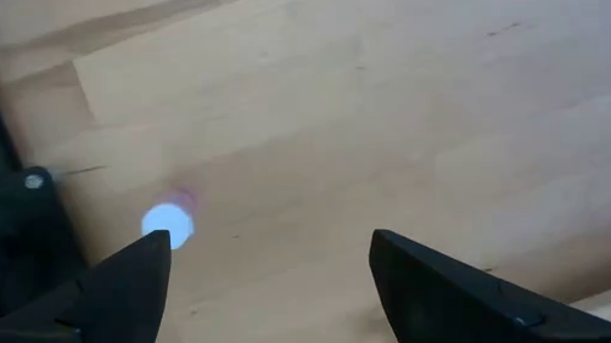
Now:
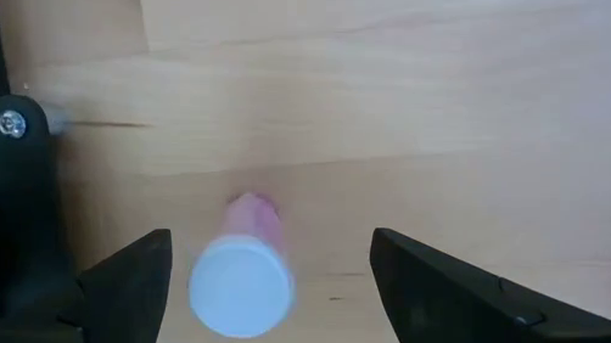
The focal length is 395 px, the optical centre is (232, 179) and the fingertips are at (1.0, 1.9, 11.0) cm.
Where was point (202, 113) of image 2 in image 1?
[136, 151]
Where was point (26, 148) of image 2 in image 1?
[43, 194]
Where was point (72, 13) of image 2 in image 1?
[48, 115]
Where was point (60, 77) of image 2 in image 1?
[49, 151]
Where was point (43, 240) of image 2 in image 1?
[63, 241]
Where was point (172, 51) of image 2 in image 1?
[111, 122]
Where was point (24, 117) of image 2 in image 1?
[40, 176]
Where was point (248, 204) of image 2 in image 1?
[173, 194]
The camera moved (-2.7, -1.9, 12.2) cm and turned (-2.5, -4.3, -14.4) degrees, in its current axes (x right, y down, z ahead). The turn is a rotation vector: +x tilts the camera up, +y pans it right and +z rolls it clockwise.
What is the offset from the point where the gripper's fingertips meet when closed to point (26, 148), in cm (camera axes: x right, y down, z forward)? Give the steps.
In image 1: (43, 194)
Lens distortion: small
Without the rotation = (43, 194) rotated by (2.5, 4.3, 14.4) degrees = (82, 134)
Disparity in x = 82 - 26 = 56 px
Pixels from centre = 82 - 232 = -150 px
Depth = (focal length * move right - pixels from centre * move ahead) / disparity = (395 * (-2.7) - (-150) * 12.2) / 56 = (-1066.5 - (-1830)) / 56 = 763.5 / 56 = 13.6 cm
Right of the camera = (x - centre x) * depth / focal length = (26 - 232) * 13.6 / 395 = -7.1 cm
Down from the camera = (y - centre y) * depth / focal length = (148 - 179) * 13.6 / 395 = -1.1 cm
Offset = (right, down, depth) - fingertips = (-7.1, -1.1, 13.6) - (1.0, 1.9, 11.0) = (-8.1, -3.0, 2.6) cm
Between the fingers? no
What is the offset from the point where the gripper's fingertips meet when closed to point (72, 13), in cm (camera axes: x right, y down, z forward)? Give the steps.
In image 1: (48, 115)
Lens distortion: small
Without the rotation = (48, 115) rotated by (2.5, 4.3, 14.4) degrees = (104, 60)
Disparity in y = 60 - 13 = 47 px
Pixels from centre = 60 - 179 = -119 px
Depth = (focal length * move down - pixels from centre * move ahead) / disparity = (395 * (-1.9) - (-119) * 12.2) / 47 = (-750.5 - (-1451.8)) / 47 = 701.3 / 47 = 14.9 cm
Right of the camera = (x - centre x) * depth / focal length = (72 - 232) * 14.9 / 395 = -6.0 cm
Down from the camera = (y - centre y) * depth / focal length = (13 - 179) * 14.9 / 395 = -6.3 cm
Offset = (right, down, depth) - fingertips = (-6.0, -6.3, 14.9) - (1.0, 1.9, 11.0) = (-7.0, -8.2, 3.9) cm
Between the fingers? no
